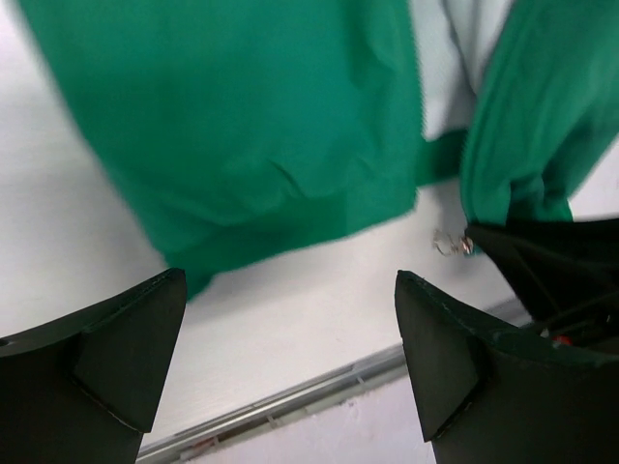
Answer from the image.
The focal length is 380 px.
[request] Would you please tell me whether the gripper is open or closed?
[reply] It is open.
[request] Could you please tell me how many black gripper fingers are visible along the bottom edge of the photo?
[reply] There are two black gripper fingers along the bottom edge.
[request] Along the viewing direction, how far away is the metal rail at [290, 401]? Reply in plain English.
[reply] 34 cm from the camera.
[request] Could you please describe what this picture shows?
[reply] A gripper with two black fingers is held over a pale surface with green fabric lying on it, with a dark object at the right and a metallic strip running along the lower part of the view.
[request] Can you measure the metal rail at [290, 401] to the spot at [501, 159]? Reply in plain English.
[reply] approx 26 cm
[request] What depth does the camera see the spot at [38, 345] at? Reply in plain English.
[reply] It's about 7 cm away.
